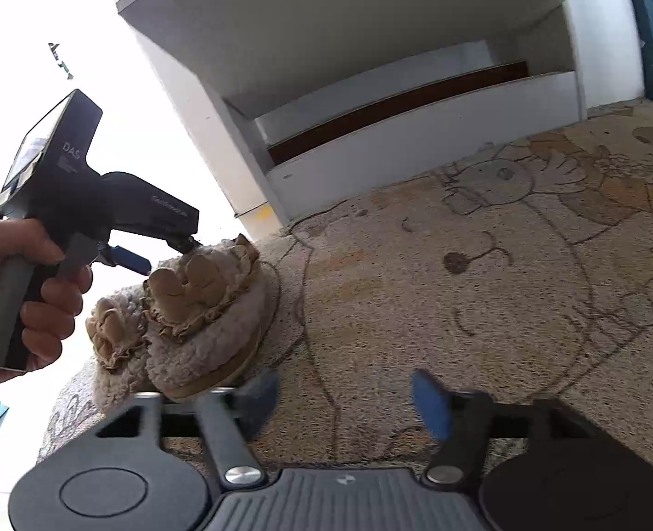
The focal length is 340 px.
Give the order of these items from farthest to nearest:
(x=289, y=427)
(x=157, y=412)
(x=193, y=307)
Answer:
(x=193, y=307) > (x=289, y=427) > (x=157, y=412)

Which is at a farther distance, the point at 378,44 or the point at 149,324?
the point at 378,44

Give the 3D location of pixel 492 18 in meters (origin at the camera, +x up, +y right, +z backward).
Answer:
(0.334, 0.209, -0.327)

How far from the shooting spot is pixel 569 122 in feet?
1.261

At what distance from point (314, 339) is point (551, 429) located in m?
0.223

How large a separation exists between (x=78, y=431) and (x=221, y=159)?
45.5cm

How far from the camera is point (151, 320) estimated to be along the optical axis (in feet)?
0.916

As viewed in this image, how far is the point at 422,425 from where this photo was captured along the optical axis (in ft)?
0.603

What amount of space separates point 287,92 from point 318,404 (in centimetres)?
36.7

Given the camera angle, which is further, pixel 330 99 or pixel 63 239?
pixel 330 99

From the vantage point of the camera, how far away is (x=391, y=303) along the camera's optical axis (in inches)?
10.69

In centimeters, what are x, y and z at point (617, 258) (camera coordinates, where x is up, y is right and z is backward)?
(1.2, 23.0, -20.0)

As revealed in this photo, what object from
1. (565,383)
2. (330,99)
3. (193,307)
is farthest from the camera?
(330,99)

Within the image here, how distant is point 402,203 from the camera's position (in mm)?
378

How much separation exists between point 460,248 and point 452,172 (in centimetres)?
15.0

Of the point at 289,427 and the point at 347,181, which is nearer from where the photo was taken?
the point at 289,427

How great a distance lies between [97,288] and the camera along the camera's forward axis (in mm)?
658

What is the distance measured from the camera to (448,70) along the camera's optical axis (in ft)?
1.557

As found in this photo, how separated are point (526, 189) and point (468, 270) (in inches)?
5.29

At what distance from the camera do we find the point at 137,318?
0.286 m

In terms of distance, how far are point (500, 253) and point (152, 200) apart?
27.0cm

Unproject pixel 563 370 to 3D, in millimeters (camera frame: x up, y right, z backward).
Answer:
(-61, 144, -166)

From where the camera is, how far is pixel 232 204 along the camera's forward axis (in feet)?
1.882
